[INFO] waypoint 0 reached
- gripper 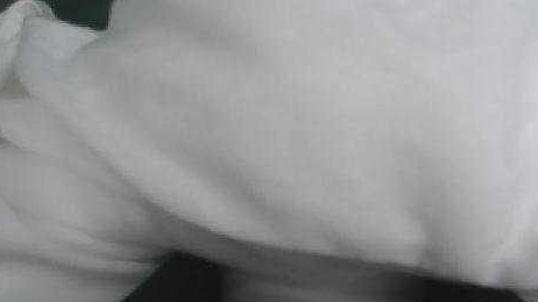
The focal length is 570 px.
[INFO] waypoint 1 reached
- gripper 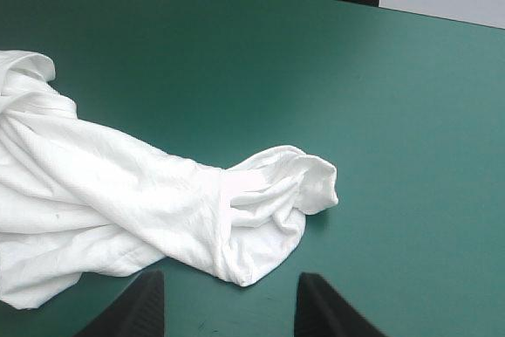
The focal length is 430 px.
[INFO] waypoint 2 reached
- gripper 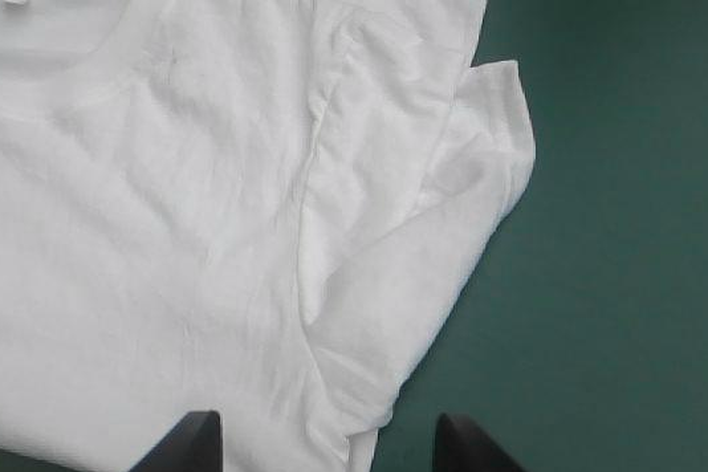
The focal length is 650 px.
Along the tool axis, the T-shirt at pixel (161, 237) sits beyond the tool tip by 20 cm.
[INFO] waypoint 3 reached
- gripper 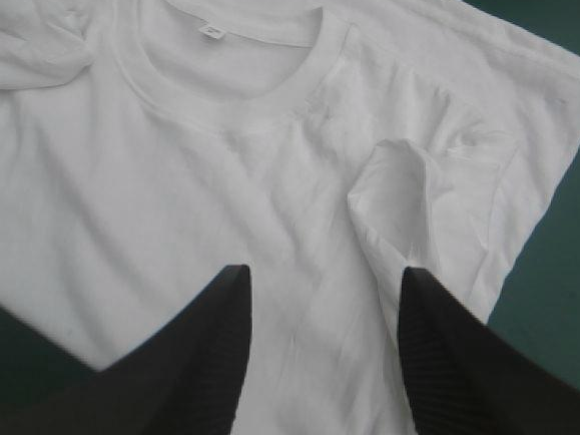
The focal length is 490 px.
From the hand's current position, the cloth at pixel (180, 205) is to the left.
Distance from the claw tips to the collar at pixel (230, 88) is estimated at 24 cm.
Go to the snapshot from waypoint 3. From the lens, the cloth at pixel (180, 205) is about 32 cm away.
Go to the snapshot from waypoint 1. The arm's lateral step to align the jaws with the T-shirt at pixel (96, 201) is 14 cm to the left.
